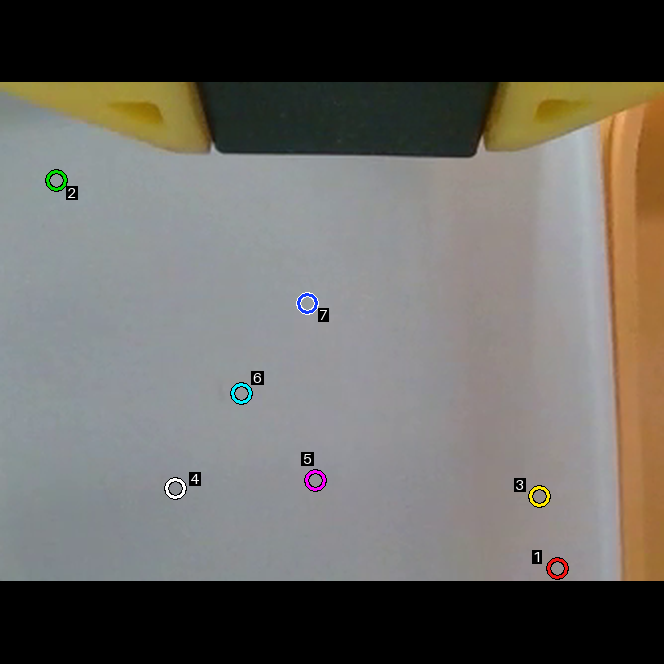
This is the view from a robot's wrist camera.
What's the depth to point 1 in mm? 191 mm
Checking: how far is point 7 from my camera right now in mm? 220 mm
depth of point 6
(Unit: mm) 217 mm
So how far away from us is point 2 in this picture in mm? 205 mm
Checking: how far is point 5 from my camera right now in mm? 222 mm
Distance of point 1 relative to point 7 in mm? 97 mm
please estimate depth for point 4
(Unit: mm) 213 mm
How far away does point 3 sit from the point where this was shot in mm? 197 mm
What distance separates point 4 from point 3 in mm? 98 mm
